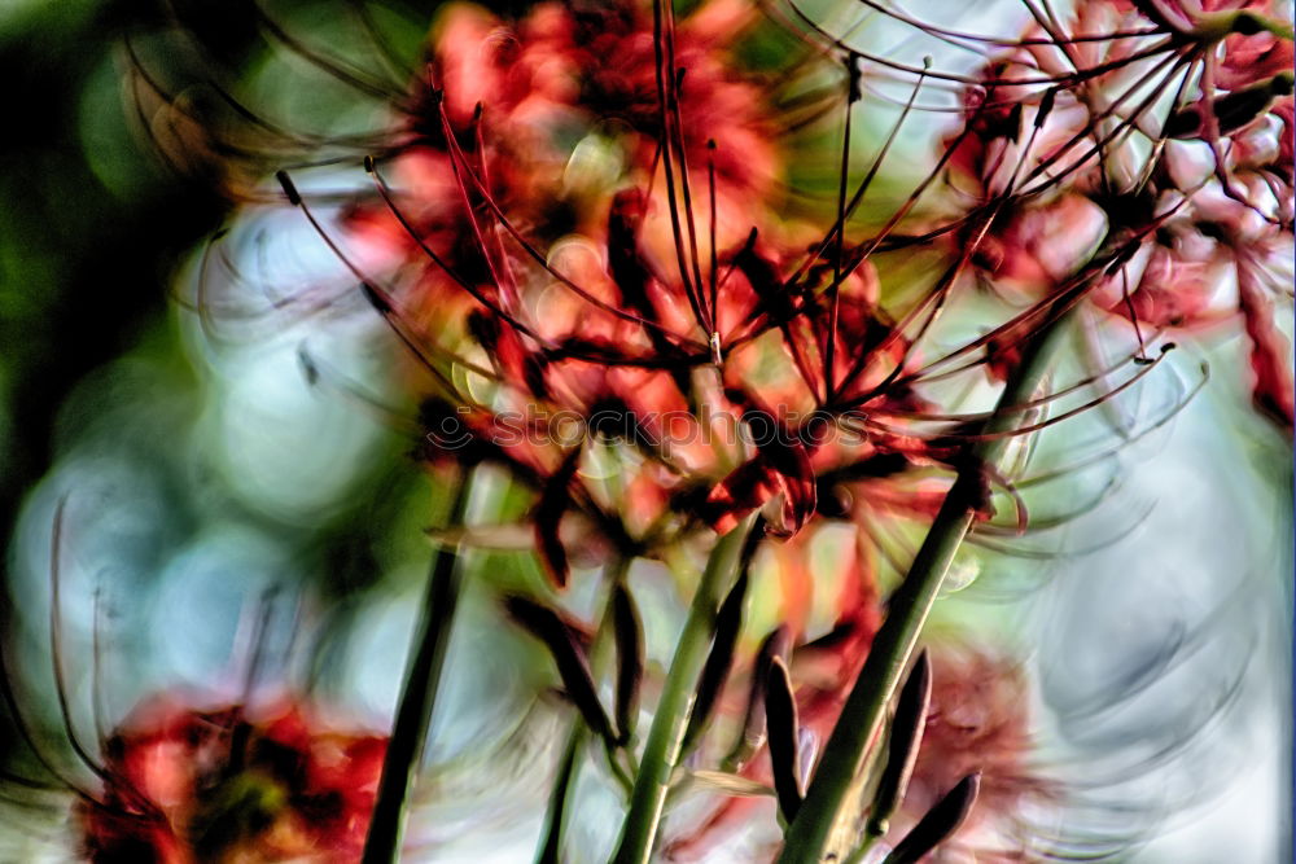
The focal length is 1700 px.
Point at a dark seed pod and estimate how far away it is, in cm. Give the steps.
Location: (902, 745)
Opposite edges: (878, 836), (925, 652)
Span in pixels = √((925 − 878)² + (836 − 652)²) = 190 px
Actual span ≈ 3.2 cm
Depth = focal length × actual span ÷ span in pixels = 1700 × 3.2 ÷ 190 = 28.6 cm
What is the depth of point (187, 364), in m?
0.346
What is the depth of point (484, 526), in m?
0.324
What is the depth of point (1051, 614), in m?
0.347
